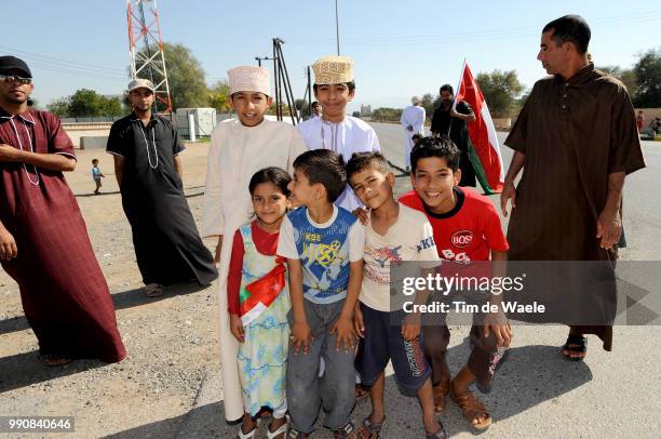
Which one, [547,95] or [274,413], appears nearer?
[274,413]

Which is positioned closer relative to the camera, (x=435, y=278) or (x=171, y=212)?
(x=435, y=278)

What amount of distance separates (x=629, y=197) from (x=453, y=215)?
6.92 m

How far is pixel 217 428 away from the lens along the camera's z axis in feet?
7.66

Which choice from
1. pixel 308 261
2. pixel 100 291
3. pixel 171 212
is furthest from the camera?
pixel 171 212

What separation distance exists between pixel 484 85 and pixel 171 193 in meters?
64.0

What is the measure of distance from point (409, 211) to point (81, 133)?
38121 mm

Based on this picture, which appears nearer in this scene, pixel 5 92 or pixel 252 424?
pixel 252 424

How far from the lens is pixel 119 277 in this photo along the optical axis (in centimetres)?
471

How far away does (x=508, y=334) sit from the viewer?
2.21 meters

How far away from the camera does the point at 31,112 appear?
2.85m

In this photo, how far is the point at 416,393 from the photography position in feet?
6.98

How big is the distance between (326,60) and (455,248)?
130 cm

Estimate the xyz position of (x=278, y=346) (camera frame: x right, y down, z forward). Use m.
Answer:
(-0.27, 0.64, 2.19)

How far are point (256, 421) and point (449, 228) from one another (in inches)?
57.0

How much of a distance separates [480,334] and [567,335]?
50.6 inches

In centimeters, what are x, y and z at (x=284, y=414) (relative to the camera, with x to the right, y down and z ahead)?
(-24, 101, 223)

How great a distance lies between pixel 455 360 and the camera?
2.88m

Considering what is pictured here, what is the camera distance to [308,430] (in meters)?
2.16

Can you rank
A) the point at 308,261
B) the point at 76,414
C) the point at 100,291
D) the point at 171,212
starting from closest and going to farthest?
1. the point at 308,261
2. the point at 76,414
3. the point at 100,291
4. the point at 171,212

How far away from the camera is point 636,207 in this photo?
6.82m

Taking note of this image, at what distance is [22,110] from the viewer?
279cm

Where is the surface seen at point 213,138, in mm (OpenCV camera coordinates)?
(-660, -454, 2434)
